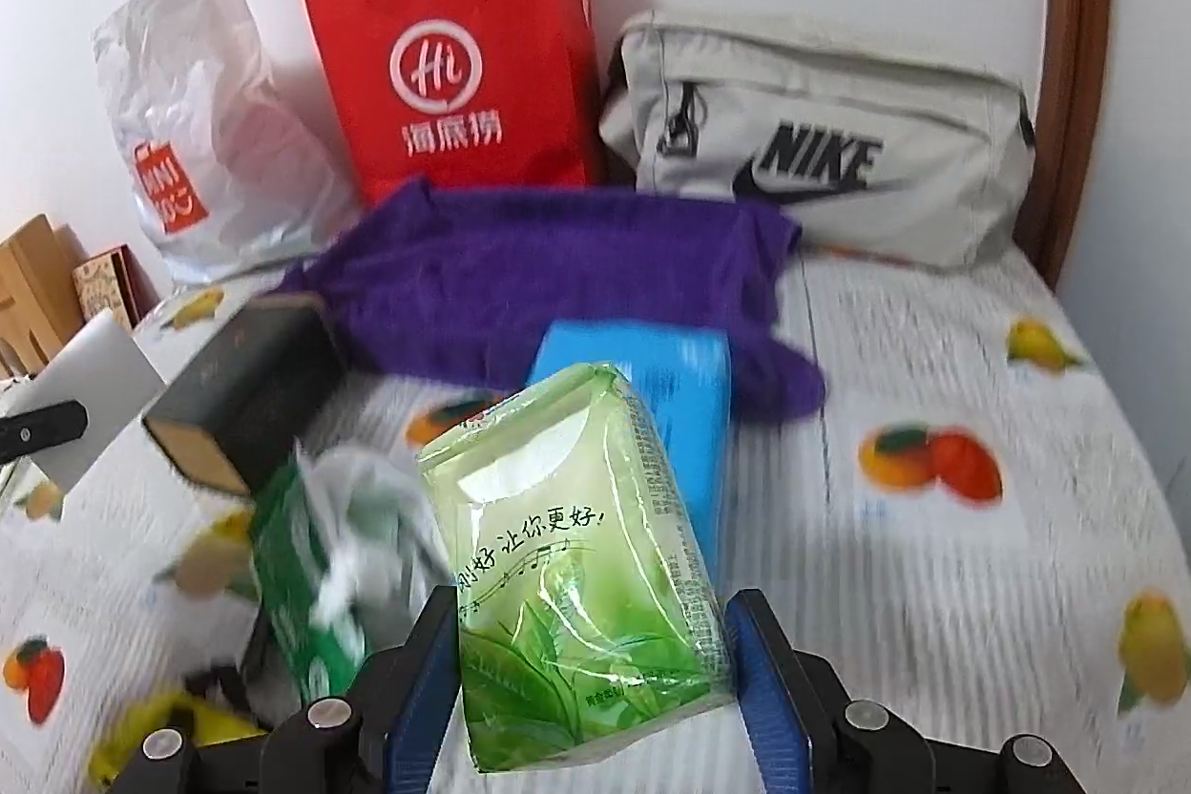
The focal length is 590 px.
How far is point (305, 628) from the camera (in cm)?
21.9
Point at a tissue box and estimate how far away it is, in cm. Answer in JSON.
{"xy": [254, 389], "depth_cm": 28.8}
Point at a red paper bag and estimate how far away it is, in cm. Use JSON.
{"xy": [455, 45], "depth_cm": 39.2}
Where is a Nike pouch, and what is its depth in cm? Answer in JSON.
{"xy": [896, 156], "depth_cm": 35.9}
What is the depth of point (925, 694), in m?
0.193
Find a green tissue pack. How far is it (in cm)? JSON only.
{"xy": [588, 613], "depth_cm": 10.4}
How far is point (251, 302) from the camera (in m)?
0.343
